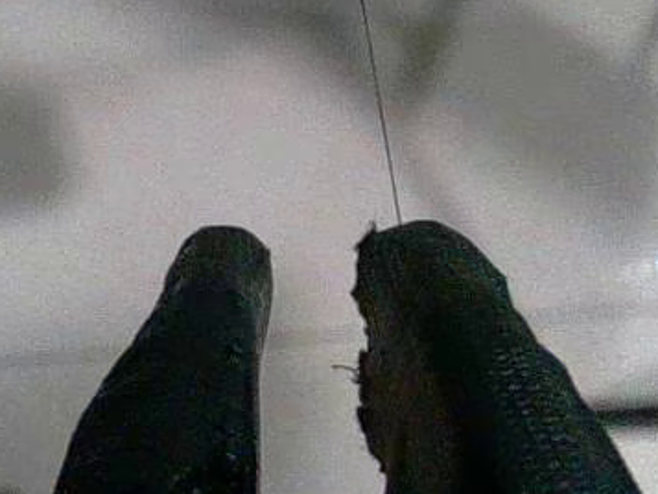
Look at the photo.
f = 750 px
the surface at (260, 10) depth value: 79.6 cm
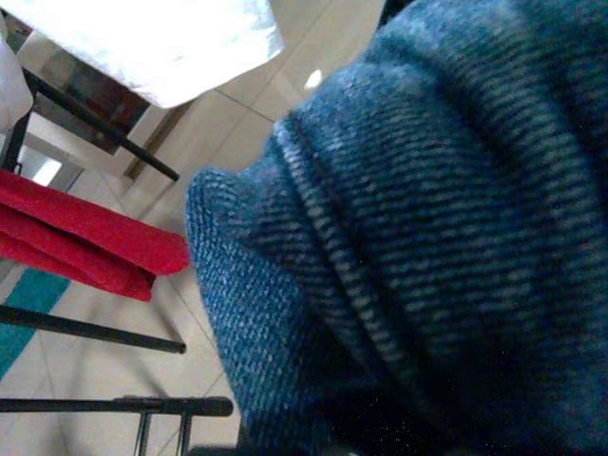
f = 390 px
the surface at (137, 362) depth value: 99.8 cm
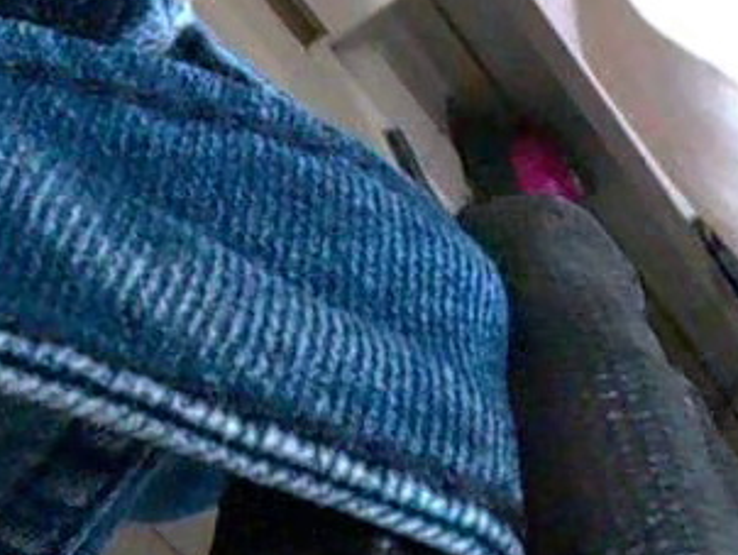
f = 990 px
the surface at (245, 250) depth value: 6.2 cm
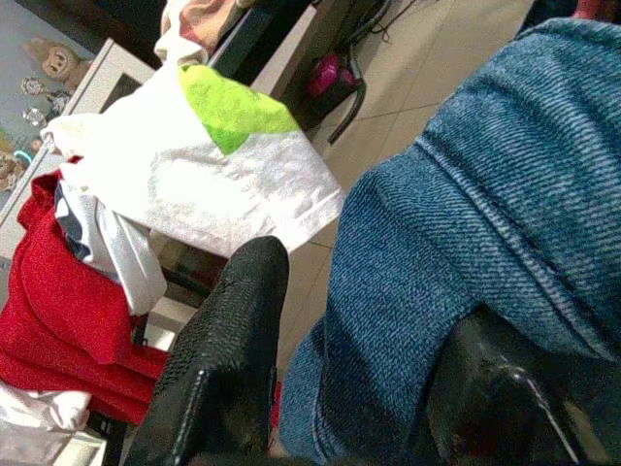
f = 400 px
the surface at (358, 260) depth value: 9.6 cm
